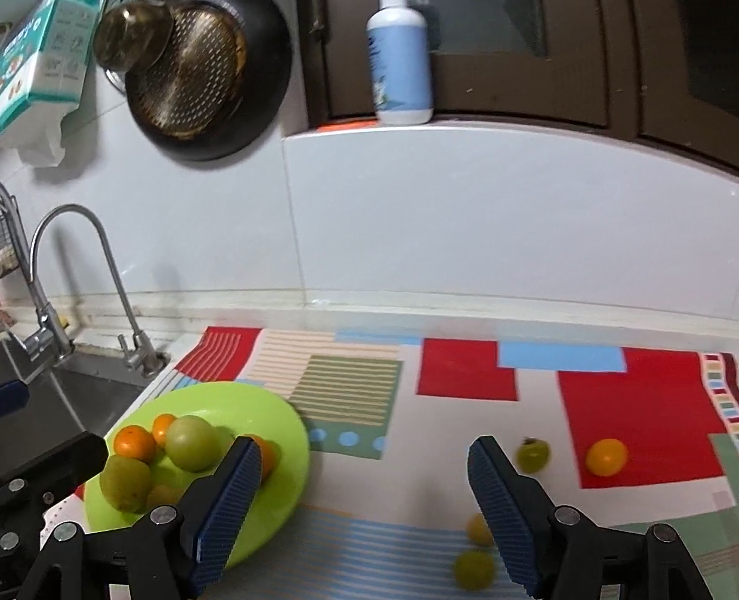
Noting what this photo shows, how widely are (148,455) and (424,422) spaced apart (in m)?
0.256

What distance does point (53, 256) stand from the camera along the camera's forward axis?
0.529 meters

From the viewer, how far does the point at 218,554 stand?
66mm

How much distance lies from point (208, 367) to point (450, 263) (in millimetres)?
311

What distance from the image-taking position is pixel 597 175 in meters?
0.311

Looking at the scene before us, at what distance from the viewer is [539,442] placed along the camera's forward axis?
25.3 cm

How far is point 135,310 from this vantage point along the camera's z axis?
0.514 meters

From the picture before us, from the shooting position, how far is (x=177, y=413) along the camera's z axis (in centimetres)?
32.7

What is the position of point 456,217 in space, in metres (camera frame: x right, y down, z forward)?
(0.091, -0.087, 0.370)

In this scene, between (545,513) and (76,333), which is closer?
(545,513)

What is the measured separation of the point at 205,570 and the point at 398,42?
403 millimetres

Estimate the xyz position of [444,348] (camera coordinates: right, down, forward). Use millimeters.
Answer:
(83, 53, 400)

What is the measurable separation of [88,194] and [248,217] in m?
0.313

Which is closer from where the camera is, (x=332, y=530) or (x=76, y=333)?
(x=332, y=530)

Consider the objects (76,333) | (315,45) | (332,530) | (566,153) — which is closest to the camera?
(332,530)

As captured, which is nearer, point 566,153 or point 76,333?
point 566,153

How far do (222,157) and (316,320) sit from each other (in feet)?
0.756

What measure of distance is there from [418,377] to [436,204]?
0.181 meters

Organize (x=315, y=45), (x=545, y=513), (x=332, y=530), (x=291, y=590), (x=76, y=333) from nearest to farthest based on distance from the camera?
(x=545, y=513), (x=291, y=590), (x=332, y=530), (x=315, y=45), (x=76, y=333)

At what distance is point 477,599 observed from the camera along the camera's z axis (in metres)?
0.167

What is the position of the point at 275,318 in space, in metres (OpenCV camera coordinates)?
(-0.120, 0.023, 0.459)

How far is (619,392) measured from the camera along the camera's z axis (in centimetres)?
31.4

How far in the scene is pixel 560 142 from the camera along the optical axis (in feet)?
1.007
